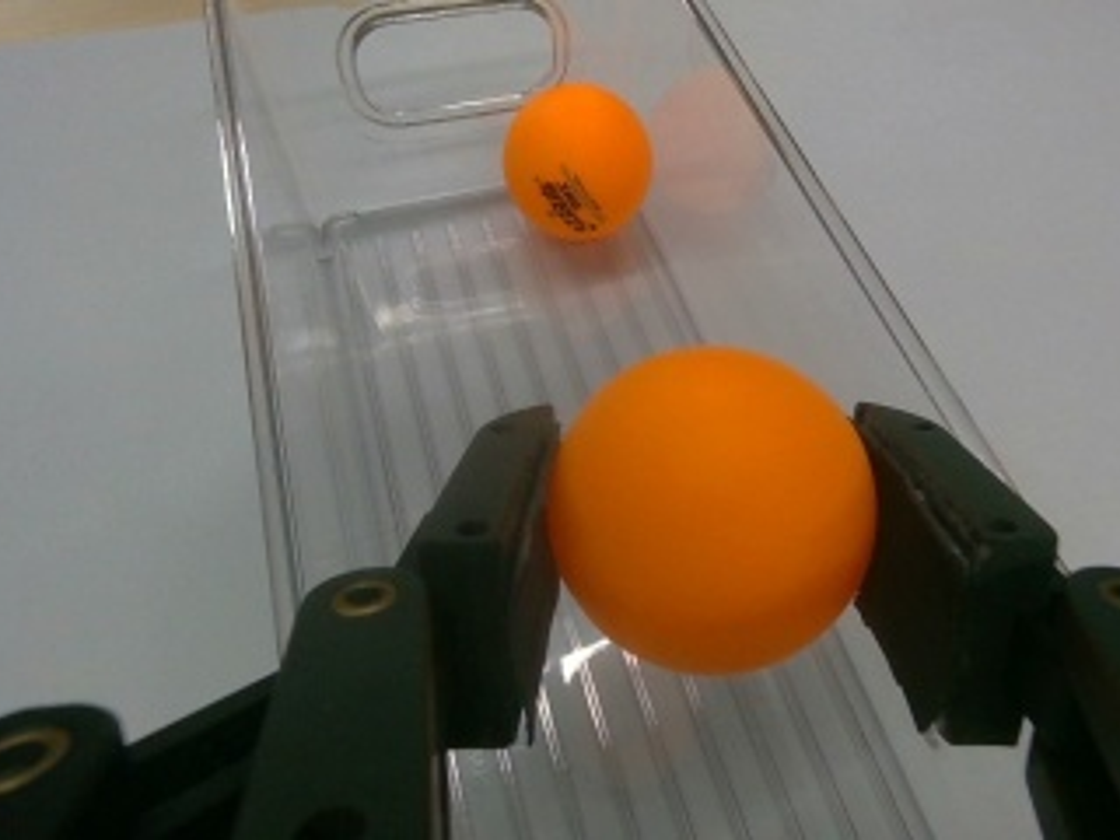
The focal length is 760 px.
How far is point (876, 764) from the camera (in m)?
0.16
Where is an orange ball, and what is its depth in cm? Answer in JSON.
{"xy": [575, 162], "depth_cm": 18.7}
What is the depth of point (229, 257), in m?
0.21
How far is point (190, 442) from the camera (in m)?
0.18
